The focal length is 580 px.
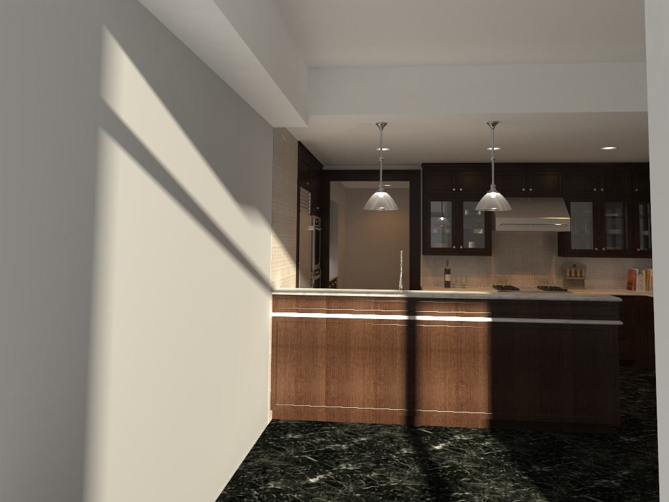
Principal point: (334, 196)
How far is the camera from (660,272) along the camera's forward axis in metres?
1.10

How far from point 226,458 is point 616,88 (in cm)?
404

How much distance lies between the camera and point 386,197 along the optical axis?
5088 mm

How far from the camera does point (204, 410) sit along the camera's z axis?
10.4 feet

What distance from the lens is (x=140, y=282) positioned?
2.37 metres

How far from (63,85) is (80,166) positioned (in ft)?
0.88

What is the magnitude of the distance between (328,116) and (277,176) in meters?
0.70

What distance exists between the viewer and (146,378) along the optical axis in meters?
2.43

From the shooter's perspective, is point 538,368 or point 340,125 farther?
point 340,125

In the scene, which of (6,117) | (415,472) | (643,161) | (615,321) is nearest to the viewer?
(6,117)

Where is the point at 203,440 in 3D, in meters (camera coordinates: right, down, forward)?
(-0.72, 1.34, 3.16)

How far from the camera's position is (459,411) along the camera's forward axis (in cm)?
471

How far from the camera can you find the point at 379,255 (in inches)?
459

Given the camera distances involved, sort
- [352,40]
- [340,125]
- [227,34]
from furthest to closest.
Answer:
[340,125]
[352,40]
[227,34]

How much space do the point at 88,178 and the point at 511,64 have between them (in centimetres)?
379

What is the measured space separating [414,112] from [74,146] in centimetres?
337

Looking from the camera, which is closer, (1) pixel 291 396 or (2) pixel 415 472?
(2) pixel 415 472

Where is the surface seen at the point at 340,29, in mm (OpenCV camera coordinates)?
(43, -1167, 4038)

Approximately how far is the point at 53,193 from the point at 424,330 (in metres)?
3.60

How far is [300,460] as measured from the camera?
4008 mm

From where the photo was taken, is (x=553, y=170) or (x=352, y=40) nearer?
(x=352, y=40)

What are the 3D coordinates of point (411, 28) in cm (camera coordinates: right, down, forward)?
(54, -116, 400)

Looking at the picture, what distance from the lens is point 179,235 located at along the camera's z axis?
280cm
